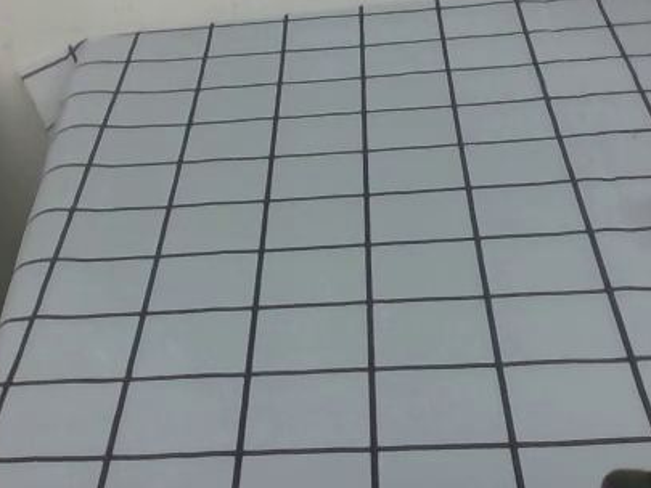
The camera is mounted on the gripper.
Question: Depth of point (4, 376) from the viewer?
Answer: It's 38.7 cm away.

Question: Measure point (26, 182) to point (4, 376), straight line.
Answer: The distance is about 34.4 cm.

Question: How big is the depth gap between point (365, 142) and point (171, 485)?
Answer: Roughly 17.4 cm farther from the camera.

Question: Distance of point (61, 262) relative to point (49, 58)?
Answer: Best guess: 25.2 cm.

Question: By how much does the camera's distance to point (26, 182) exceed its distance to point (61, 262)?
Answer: 26.1 cm farther.

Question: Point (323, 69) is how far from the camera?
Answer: Close to 57.7 cm.

